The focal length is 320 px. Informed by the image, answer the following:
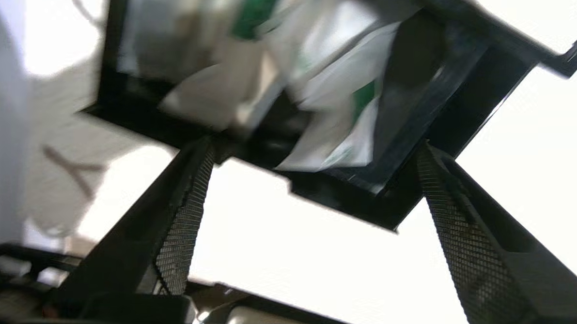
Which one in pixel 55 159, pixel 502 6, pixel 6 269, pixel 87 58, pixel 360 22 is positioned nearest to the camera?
pixel 502 6

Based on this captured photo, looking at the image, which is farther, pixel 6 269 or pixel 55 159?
pixel 6 269

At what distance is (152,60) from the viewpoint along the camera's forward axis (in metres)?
0.191

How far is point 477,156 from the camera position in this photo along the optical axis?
0.248 meters

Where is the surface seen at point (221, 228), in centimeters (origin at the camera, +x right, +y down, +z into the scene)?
(-6.0, 5.9, 28.1)

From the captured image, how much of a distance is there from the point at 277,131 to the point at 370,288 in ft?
0.640

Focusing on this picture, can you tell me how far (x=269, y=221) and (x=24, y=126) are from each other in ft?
0.667

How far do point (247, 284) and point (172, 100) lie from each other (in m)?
0.206

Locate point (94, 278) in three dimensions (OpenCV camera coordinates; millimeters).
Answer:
(-42, 26, 68)

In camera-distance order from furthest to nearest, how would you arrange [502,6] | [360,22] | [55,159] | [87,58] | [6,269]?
[6,269], [55,159], [87,58], [360,22], [502,6]

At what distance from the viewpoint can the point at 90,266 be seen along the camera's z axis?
7.1 cm

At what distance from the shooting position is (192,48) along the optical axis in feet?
0.620

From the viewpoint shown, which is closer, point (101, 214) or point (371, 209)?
point (371, 209)

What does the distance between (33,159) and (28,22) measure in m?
0.108

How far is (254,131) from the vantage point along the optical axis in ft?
0.724

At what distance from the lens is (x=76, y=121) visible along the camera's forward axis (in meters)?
0.237

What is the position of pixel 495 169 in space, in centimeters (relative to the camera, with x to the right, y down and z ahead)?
(16.7, 0.6, 25.1)

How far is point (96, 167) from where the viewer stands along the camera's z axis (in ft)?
0.837

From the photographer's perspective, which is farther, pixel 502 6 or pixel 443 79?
pixel 443 79

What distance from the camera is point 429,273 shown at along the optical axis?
0.300 metres

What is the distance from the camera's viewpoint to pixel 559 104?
0.228 metres

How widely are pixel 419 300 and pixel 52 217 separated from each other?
361mm

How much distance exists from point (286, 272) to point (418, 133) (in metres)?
0.179
